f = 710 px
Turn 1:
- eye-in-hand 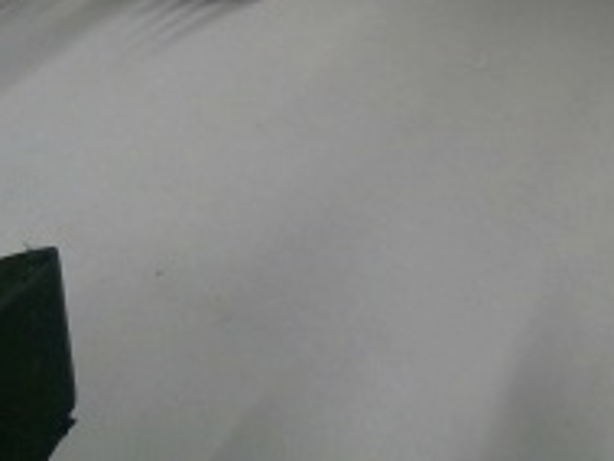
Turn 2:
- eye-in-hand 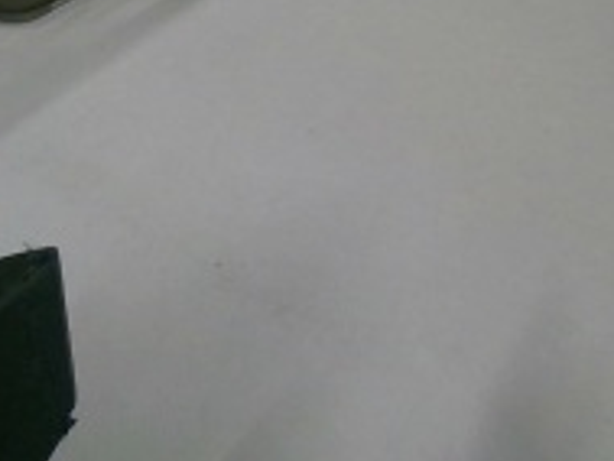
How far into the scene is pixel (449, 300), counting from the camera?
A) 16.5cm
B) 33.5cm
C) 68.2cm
A
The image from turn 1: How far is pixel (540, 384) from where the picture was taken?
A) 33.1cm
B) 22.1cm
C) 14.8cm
C
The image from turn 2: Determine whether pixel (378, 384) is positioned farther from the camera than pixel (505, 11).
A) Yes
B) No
B
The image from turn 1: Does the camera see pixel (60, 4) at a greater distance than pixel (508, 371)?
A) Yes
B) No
A
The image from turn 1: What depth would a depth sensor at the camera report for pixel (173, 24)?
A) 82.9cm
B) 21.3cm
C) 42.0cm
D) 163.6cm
B
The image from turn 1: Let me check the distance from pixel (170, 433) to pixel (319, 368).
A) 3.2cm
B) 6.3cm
A
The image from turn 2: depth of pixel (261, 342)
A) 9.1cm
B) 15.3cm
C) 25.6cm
B
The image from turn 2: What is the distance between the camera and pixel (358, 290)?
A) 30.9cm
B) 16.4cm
B
